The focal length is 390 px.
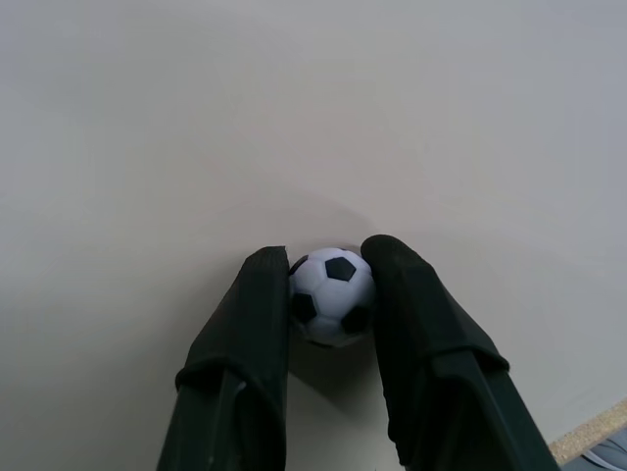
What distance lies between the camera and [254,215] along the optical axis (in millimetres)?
106

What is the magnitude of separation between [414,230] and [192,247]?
2.34 inches

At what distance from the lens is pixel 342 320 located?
0.254 ft

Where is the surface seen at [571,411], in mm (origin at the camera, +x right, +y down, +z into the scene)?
(62, 42, 90)

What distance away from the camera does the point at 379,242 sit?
0.285 feet

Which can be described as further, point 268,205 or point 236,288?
point 268,205

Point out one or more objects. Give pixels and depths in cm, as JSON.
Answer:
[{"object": "soccer ball", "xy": [333, 296], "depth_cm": 7.8}]

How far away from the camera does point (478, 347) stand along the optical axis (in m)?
0.06

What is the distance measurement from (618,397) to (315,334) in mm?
76

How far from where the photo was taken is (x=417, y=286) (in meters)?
0.07

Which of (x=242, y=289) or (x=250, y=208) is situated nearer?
(x=242, y=289)

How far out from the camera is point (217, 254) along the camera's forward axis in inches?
3.94

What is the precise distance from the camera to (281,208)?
107mm

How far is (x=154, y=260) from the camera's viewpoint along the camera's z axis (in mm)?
99

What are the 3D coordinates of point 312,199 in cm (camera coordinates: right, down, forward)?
(0.1, -1.0, 10.9)
